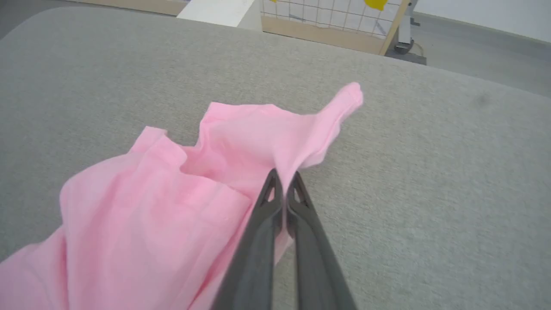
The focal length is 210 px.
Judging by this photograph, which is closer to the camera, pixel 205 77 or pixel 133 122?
pixel 133 122

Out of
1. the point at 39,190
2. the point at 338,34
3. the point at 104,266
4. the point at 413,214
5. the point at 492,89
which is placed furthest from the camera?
the point at 338,34

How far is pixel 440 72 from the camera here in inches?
10.45

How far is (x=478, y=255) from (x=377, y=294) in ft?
0.305

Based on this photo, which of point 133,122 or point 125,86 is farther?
point 125,86

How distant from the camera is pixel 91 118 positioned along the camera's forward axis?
0.240 m

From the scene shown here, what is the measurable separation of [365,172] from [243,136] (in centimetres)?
11.9

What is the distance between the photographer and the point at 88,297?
134mm

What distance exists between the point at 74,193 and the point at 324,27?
814 mm

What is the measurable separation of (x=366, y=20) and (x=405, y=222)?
0.711m

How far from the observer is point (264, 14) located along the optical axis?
2.519 feet

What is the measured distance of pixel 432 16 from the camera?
2.424 ft

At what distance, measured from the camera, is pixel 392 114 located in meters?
0.231

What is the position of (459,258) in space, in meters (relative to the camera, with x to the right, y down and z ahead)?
(0.151, 0.085, 0.169)

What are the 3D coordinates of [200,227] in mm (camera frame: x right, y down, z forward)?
(-53, 52, 151)

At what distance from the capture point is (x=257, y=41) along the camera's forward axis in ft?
0.967

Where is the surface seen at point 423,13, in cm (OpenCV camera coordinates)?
(52.8, -50.4, 73.9)

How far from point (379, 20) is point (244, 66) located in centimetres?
61.1

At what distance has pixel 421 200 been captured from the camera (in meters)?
0.189

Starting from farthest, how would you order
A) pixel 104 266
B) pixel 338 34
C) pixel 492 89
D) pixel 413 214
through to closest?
pixel 338 34 → pixel 492 89 → pixel 413 214 → pixel 104 266

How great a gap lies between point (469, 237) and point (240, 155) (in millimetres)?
204

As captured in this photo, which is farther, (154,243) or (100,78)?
(100,78)

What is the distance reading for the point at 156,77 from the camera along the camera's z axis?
264 mm
